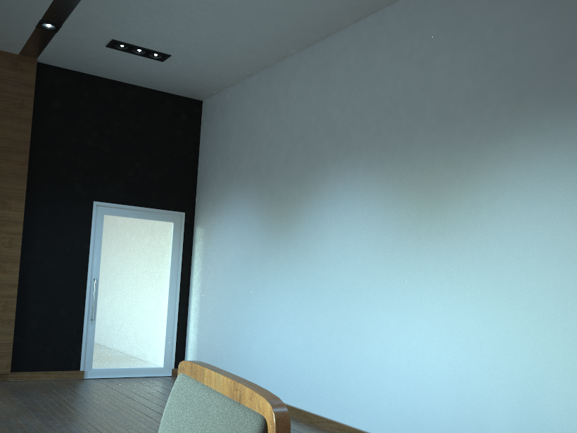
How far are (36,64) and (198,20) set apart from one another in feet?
8.14

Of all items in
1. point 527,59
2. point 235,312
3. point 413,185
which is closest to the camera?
point 527,59

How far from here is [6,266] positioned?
279 inches

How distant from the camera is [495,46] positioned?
4.39 metres

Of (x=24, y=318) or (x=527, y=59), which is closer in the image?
(x=527, y=59)

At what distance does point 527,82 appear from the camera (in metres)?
4.13

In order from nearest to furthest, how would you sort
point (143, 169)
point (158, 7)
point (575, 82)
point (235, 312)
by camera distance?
1. point (575, 82)
2. point (158, 7)
3. point (235, 312)
4. point (143, 169)

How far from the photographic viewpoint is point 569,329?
11.9 feet

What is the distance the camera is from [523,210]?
4019 millimetres

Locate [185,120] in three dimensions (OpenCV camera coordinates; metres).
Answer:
(-1.38, -1.28, 8.48)

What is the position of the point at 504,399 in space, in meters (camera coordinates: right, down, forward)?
(1.41, 1.19, 3.95)

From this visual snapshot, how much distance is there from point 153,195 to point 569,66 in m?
5.57

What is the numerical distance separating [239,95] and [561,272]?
16.1 feet

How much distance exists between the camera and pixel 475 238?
4.33 meters

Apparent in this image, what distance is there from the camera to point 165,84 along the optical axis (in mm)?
8051

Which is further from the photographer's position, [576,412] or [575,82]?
[575,82]

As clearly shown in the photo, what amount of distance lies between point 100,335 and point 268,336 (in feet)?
7.98

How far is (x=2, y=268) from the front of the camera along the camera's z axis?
7058 millimetres

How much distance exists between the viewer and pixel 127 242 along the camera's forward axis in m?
7.96

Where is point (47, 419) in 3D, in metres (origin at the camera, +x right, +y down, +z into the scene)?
(-2.06, 1.74, 5.29)

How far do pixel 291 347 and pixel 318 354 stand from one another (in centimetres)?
46

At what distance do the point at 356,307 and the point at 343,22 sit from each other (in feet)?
8.60
